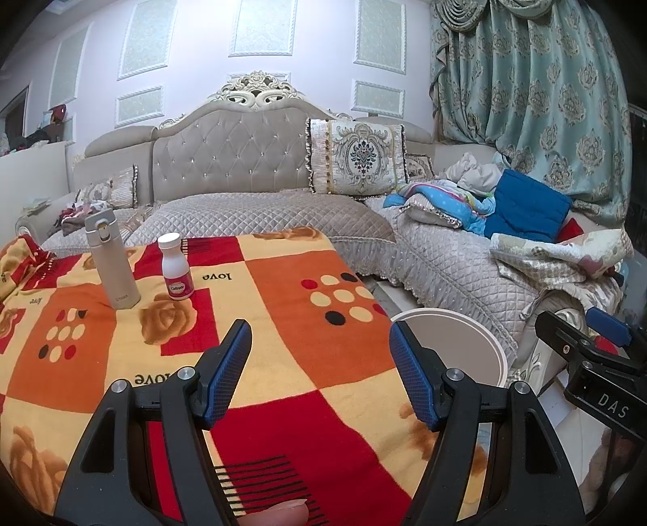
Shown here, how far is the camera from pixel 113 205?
4.035ft

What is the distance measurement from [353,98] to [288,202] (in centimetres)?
117.3

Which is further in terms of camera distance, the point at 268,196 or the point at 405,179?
the point at 405,179

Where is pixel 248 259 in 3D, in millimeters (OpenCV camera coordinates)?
(-152, -11, 515)

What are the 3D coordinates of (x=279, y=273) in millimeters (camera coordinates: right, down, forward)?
(-77, 17, 469)

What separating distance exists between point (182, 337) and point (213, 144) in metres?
1.475

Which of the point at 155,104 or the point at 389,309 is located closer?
the point at 389,309

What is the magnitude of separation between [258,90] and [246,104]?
0.145 m

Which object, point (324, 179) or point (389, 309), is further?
point (324, 179)

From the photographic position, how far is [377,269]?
1.342m

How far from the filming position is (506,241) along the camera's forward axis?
2.153 ft

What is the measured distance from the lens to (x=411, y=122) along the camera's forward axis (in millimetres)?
1868

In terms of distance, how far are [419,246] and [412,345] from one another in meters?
1.109

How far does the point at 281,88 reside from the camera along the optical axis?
4.822 feet

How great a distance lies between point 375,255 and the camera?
1295 millimetres

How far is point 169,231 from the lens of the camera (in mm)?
1025

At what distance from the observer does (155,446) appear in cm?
15.6

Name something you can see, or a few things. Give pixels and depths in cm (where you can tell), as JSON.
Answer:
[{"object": "quilted grey sofa", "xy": [263, 211], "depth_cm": 117.2}, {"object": "teal curtain", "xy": [546, 81]}, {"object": "beige thermos flask", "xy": [111, 259], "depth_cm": 29.3}, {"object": "white pill bottle", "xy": [176, 267], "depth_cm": 35.6}, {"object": "embroidered cushion", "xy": [358, 160], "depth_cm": 148.9}, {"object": "patterned blanket", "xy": [283, 283], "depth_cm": 43.8}]
